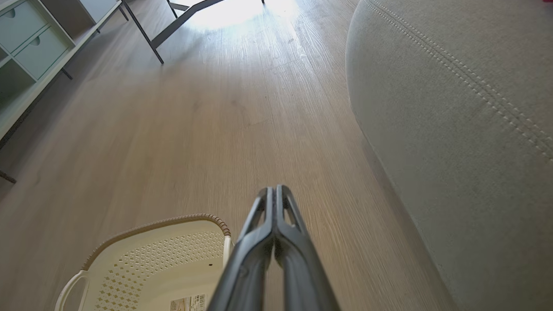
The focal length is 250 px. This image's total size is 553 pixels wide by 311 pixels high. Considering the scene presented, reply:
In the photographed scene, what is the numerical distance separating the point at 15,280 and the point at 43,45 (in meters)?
1.27

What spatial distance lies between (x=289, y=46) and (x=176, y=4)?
106.3 cm

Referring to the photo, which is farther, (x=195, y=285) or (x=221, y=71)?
(x=221, y=71)

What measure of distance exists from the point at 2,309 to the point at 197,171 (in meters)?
0.64

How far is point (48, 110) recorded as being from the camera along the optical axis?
57.11 inches

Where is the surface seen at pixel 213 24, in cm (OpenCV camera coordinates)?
(-37.5, -78.1, 149.2)

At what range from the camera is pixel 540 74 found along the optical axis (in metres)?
0.18

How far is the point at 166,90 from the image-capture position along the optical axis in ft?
3.75

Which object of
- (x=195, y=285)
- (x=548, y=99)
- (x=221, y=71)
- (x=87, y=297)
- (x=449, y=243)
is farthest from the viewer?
(x=221, y=71)

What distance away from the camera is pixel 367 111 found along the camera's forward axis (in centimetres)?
43.6

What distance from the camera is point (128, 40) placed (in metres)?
1.81

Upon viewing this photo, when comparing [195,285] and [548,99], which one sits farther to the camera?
[195,285]

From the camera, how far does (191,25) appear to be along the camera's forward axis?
5.208 ft

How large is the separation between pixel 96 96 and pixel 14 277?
95.8cm

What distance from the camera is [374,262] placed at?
0.46m

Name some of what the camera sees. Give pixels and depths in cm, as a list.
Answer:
- seat (483, 95): 20.9 cm

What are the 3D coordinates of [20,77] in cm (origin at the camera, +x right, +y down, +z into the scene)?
(-128.6, -39.1, 121.0)

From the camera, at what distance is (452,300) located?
0.40 m
